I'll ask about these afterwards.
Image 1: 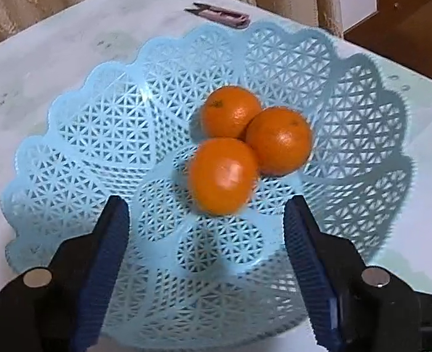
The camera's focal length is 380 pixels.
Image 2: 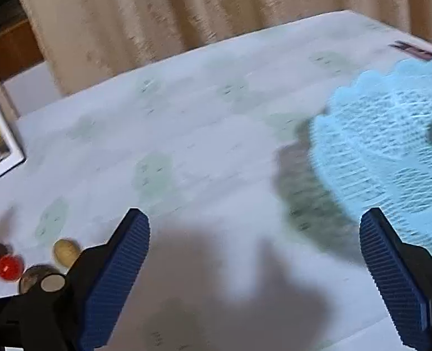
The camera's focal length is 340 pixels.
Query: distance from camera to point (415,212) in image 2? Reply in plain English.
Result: Its depth is about 20.8 centimeters.
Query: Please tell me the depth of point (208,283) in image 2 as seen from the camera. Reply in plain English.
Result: About 22.7 centimeters from the camera.
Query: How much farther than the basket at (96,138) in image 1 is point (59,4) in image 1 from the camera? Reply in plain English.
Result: Approximately 40.8 centimeters.
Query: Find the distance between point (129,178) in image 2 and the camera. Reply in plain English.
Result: Roughly 34.5 centimeters.
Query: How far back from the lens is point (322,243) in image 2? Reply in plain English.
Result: The camera is 22.2 centimeters from point (322,243) in image 2.
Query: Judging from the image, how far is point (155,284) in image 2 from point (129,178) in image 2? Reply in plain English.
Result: That's roughly 13.8 centimeters.
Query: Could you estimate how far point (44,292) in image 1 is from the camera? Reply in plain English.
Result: Point (44,292) in image 1 sits about 7.4 centimeters away.
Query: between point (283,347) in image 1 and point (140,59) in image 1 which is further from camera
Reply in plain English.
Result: Point (140,59) in image 1, it's more distant.
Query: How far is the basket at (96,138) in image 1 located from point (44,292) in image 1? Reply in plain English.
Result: approx 18.3 centimeters
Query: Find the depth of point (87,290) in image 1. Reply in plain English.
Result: I'd say 8.1 centimeters.
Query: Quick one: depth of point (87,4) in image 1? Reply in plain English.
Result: 48.2 centimeters, roughly.
